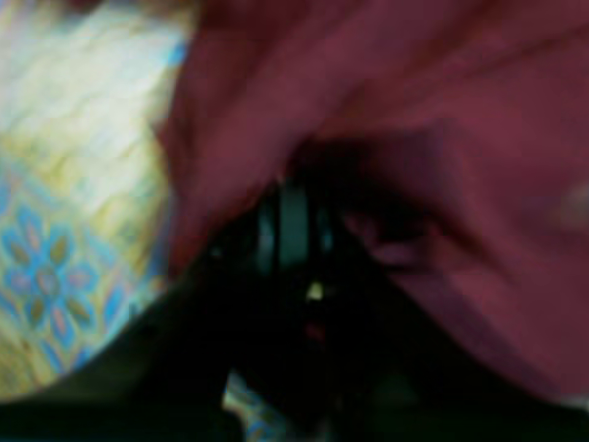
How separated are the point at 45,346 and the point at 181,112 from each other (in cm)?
13.7

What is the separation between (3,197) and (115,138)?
2.60 inches

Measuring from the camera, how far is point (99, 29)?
0.099 meters

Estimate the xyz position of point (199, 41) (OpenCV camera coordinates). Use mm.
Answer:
(-27, -51, 94)

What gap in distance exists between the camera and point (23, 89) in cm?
11.3

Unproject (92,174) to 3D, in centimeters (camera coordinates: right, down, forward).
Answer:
(-7.1, -1.6, 11.7)

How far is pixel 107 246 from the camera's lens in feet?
0.408

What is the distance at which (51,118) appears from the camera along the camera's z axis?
0.114m

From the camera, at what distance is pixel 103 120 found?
0.109m

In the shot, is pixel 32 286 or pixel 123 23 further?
pixel 32 286

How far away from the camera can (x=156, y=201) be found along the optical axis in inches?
4.39

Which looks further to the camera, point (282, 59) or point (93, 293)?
point (93, 293)

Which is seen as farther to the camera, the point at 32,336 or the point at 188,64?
the point at 32,336

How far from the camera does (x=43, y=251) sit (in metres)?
0.136

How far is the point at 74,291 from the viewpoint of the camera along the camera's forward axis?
5.41 inches

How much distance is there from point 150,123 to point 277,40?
0.153 feet
